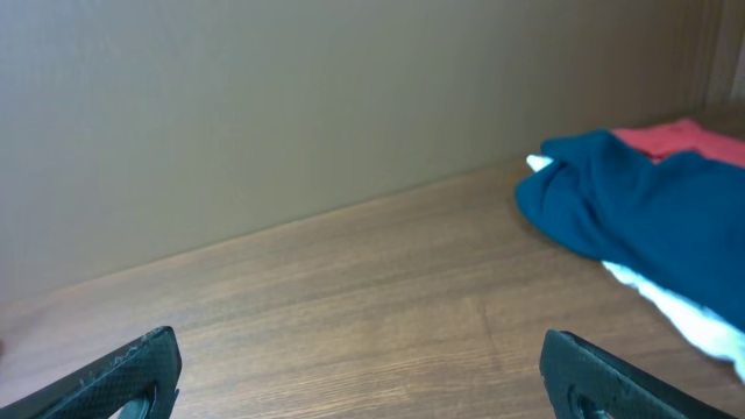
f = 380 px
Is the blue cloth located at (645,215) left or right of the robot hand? To line up with the blue cloth located at (645,215), the gripper must shift right.
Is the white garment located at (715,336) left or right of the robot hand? To line up with the white garment located at (715,336), the gripper must shift right.
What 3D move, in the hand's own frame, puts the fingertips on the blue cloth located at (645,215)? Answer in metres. Measured from the fingertips in the gripper frame, the blue cloth located at (645,215) lies 0.239 metres right, 0.069 metres down and 0.223 metres forward.
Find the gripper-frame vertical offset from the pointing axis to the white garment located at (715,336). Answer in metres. The up/down offset of the white garment located at (715,336) from the tool axis, in the gripper's own frame, is 0.115 metres down.
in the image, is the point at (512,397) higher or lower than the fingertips The point at (512,397) is lower in the image.
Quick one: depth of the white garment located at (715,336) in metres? In camera coordinates, the white garment located at (715,336) has a depth of 0.256 metres.
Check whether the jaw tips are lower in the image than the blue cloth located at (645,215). Yes.
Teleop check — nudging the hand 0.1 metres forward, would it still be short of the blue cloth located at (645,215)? yes
